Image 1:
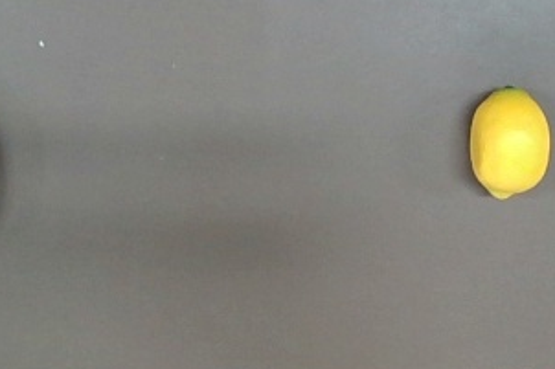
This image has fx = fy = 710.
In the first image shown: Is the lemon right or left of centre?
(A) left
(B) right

B

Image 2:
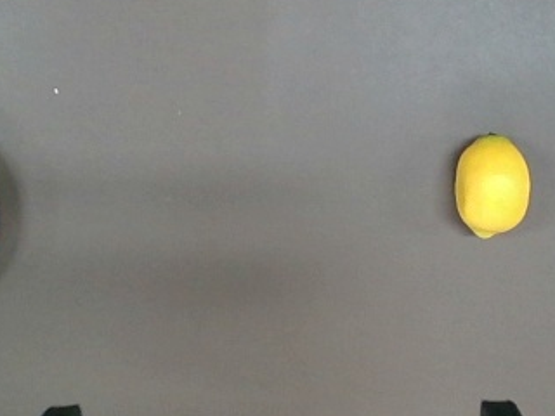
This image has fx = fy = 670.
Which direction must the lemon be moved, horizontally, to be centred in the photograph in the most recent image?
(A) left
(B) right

A

